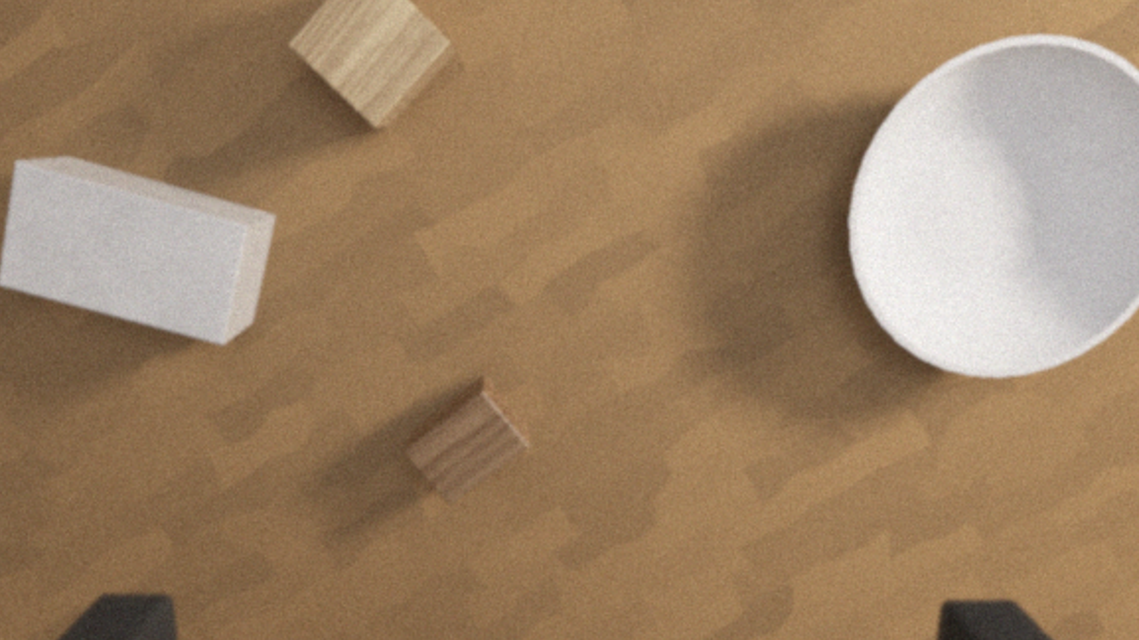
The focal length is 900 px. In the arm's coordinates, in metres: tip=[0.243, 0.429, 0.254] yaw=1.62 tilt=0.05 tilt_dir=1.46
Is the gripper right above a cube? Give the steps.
Cube: pixel (372, 46)
Spot straight below the gripper: (522, 259)
Gap right in the picture ≈ -0.058 m
Gap up in the picture ≈ 0.089 m
Picture right, in the arm's axes = (cos(yaw), sin(yaw)) = (cos(1.62), sin(1.62)) = (-0.049, 0.999)
Picture up, in the arm's axes = (-sin(yaw), cos(yaw)) = (-0.999, -0.049)
Move = gap right * picture right + gap up * picture up = -0.058 * (-0.049, 0.999) + 0.089 * (-0.999, -0.049) = (-0.086, -0.062) m
Target = tip + move = (0.243, 0.429) + (-0.086, -0.062) = (0.157, 0.367) m
Distance to move = sqrt((-0.086)^2 + (-0.062)^2) = 0.106 m
Lined up (within 0.02 m)? 0.106 >= 0.02, so no
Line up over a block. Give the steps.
Block: pixel (135, 247)
Spot straight below the gripper: (522, 259)
Gap right in the picture ≈ -0.156 m
Gap up in the picture ≈ 0.012 m
Picture right, in the arm's axes = (cos(yaw), sin(yaw)) = (cos(1.62), sin(1.62)) = (-0.049, 0.999)
Picture up, in the arm's axes = (-sin(yaw), cos(yaw)) = (-0.999, -0.049)
Move = gap right * picture right + gap up * picture up = -0.156 * (-0.049, 0.999) + 0.012 * (-0.999, -0.049) = (-0.004, -0.156) m
Target = tip + move = (0.243, 0.429) + (-0.004, -0.156) = (0.239, 0.273) m
Distance to move = sqrt((-0.004)^2 + (-0.156)^2) = 0.156 m
Lined up to begin with (within 0.02 m)? 0.156 >= 0.02, so no
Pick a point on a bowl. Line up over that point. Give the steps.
Bowl: pixel (1013, 206)
Spot straight below the gripper: (522, 259)
Gap right in the picture ≈ 0.223 m
Gap up in the picture ≈ 0.024 m
Picture right, in the arm's axes = (cos(yaw), sin(yaw)) = (cos(1.62), sin(1.62)) = (-0.049, 0.999)
Picture up, in the arm's axes = (-sin(yaw), cos(yaw)) = (-0.999, -0.049)
Move = gap right * picture right + gap up * picture up = 0.223 * (-0.049, 0.999) + 0.024 * (-0.999, -0.049) = (-0.035, 0.222) m
Target = tip + move = (0.243, 0.429) + (-0.035, 0.222) = (0.208, 0.651) m
Distance to move = sqrt((-0.035)^2 + 0.222^2) = 0.225 m
Lined up to begin with (within 0.02 m)? 0.225 >= 0.02, so no
